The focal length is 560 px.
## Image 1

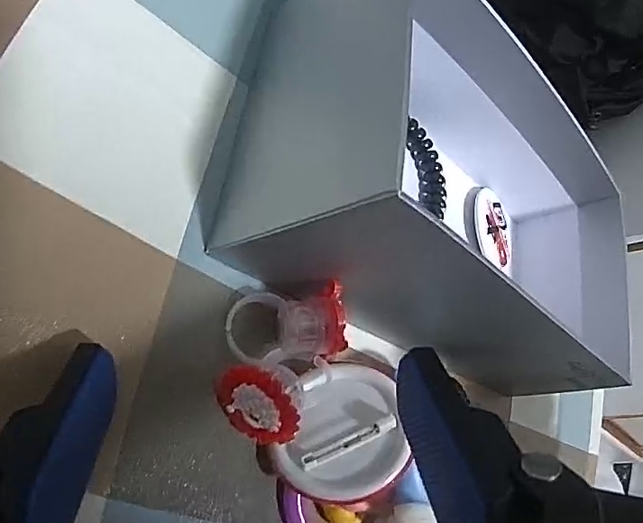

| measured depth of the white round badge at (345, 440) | 5.5 inches |
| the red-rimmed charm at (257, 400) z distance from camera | 5.2 inches |
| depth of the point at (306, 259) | 5.4 inches |
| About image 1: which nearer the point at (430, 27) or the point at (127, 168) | The point at (127, 168) |
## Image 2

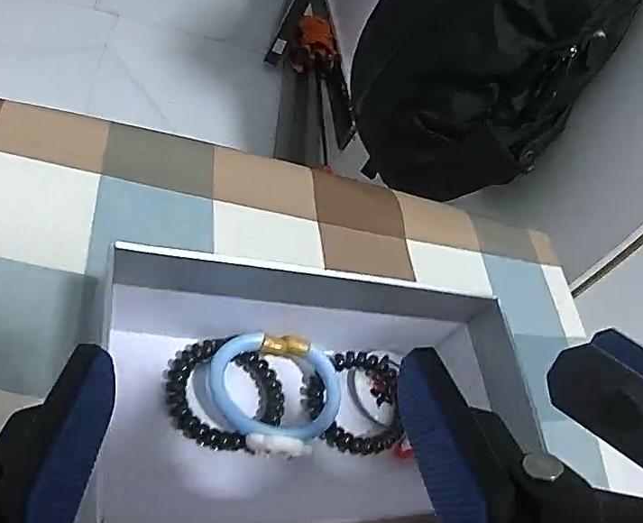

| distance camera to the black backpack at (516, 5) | 16.9 inches |
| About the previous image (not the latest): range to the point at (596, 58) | 18.6 inches |
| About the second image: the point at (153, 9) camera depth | 42.4 inches |
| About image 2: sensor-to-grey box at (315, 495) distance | 8.8 inches |
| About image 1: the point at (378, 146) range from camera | 4.3 inches |
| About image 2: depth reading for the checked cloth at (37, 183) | 9.6 inches |
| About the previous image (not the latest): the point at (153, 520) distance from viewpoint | 4.7 inches |
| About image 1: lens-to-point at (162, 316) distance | 5.2 inches |
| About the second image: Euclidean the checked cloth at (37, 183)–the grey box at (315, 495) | 7.7 inches |
